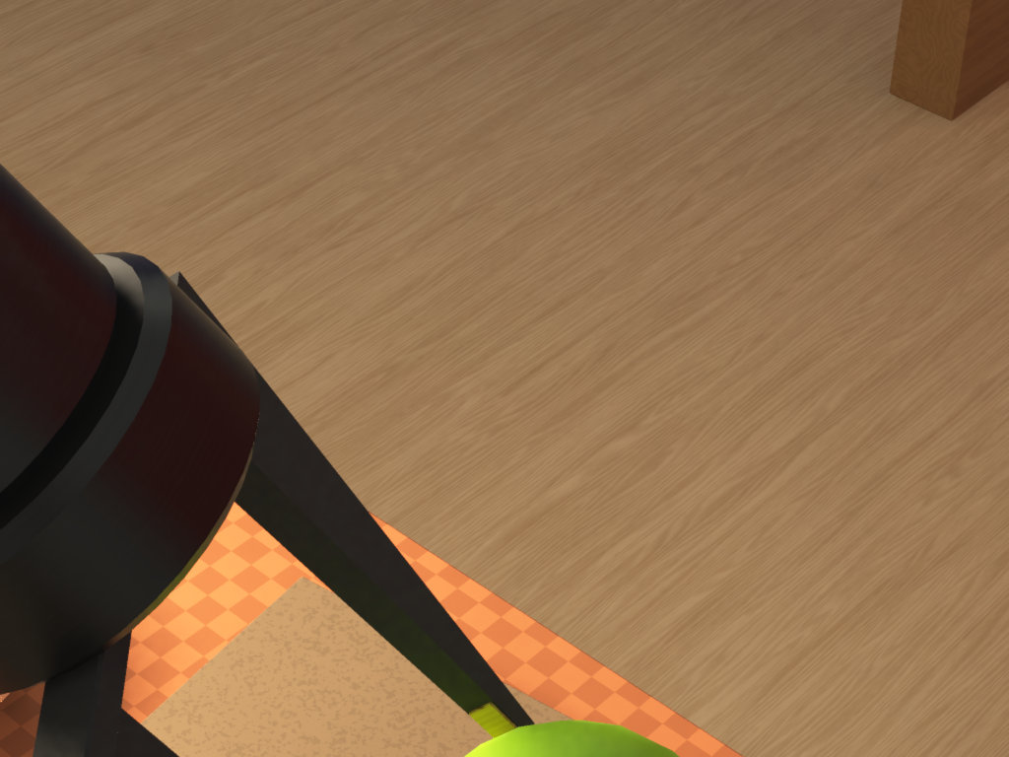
Tell me how far into the scene the spot at pixel 272,743 sits, measured from the camera. In metres, please. Roughly is fine. -> 0.9 meters
Which is farther from the spot the photo was taken from, the spot at pixel 311,9 or the spot at pixel 288,401? -> the spot at pixel 311,9
Compute the depth of the spot at pixel 360,653 in camera coordinates. In metres, please. Roughly is fine. -> 0.9 meters
ok so the spot at pixel 835,156 and the spot at pixel 775,404, which one is further away from the camera in this shot -> the spot at pixel 835,156
I'd like to know the distance between the spot at pixel 288,401 and the spot at pixel 272,743. In metres, please. Roughly is fine. -> 1.6 meters
Checking: how far is the spot at pixel 23,164 from my camera right now in metres? Roughly is fine. -> 2.8 meters
